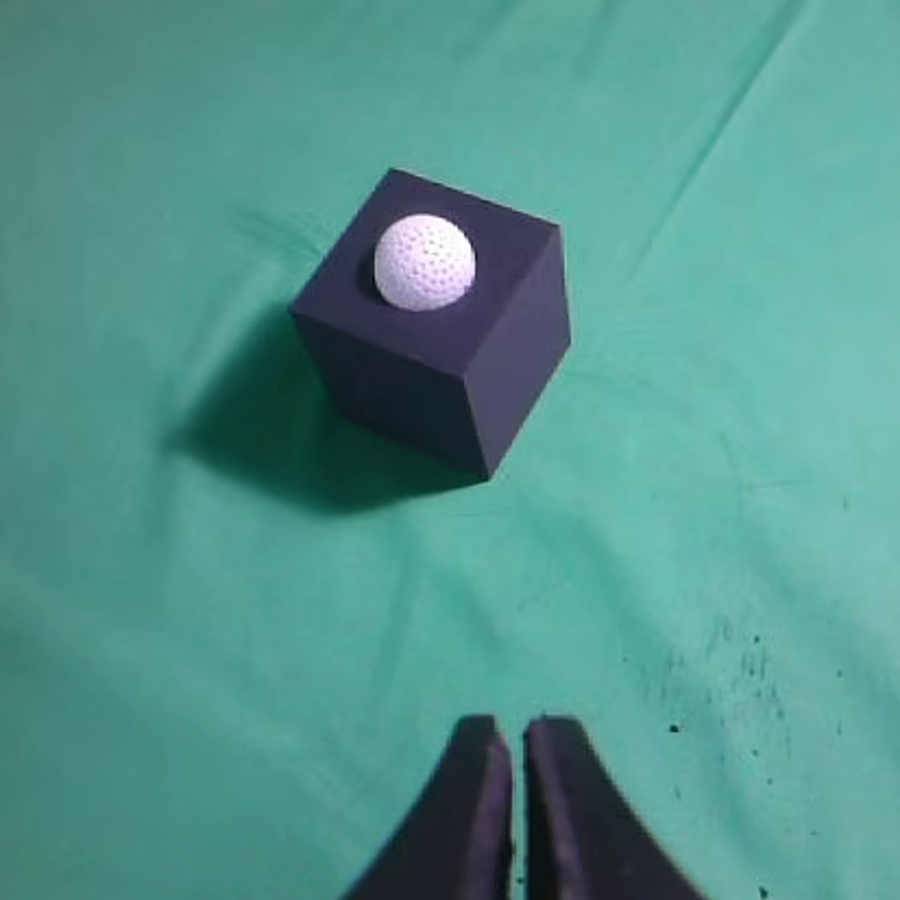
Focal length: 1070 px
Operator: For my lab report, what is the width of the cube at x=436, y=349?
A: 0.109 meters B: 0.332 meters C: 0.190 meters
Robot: A
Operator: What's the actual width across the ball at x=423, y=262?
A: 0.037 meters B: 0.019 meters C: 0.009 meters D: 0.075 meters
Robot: A
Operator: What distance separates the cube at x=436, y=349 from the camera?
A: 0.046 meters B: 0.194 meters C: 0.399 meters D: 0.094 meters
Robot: C
